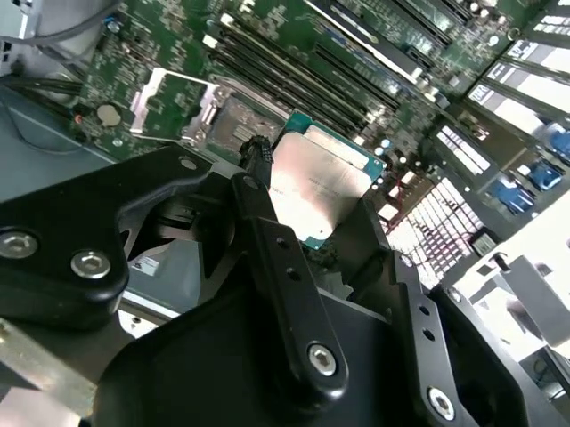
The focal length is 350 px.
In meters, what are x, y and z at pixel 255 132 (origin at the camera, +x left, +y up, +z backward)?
(0.027, 0.072, -0.327)

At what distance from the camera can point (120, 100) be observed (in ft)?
1.041

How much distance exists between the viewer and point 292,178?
0.152 metres

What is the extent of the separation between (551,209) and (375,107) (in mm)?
165

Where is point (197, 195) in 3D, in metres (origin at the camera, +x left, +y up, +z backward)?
(0.026, 0.005, -0.105)

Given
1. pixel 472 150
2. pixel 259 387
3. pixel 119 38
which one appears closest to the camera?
pixel 259 387

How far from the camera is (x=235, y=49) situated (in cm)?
28.7

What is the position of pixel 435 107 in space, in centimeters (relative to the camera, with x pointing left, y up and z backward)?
(-10.5, 7.1, -24.1)

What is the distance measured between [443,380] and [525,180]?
0.198m

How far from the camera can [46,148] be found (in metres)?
0.306

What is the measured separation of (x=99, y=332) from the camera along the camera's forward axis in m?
0.065

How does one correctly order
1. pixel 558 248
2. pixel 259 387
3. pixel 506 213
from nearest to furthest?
pixel 259 387, pixel 506 213, pixel 558 248

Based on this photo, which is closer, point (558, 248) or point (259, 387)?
point (259, 387)

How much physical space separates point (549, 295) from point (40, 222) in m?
0.396

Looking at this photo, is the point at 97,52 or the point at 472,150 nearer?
the point at 472,150

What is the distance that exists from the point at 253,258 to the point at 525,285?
0.367 meters

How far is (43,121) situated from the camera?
326 mm

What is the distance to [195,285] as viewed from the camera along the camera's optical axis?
28.8cm

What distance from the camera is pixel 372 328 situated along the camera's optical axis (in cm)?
8.9

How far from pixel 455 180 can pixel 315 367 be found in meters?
0.275

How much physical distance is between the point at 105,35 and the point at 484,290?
463 millimetres

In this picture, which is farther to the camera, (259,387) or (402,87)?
(402,87)

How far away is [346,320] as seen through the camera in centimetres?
8.7
